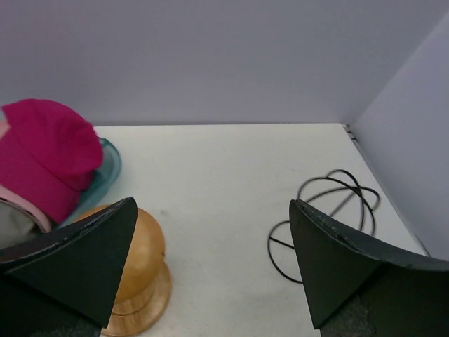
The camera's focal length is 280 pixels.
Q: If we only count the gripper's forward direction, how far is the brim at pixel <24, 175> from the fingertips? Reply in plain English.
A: 0.174 m in the pointing direction.
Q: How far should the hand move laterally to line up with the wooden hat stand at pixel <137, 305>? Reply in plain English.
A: 0.140 m to the left, more or less.
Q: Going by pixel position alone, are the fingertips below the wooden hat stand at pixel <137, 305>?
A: No.
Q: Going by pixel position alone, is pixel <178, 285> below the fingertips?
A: Yes.
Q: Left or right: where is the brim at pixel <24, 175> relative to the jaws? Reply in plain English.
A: Looks like left.
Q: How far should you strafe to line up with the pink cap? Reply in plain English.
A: 0.285 m to the left, roughly.
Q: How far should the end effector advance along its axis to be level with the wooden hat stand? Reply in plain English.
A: 0.034 m more.
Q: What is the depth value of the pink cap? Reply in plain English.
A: It's about 0.454 m away.
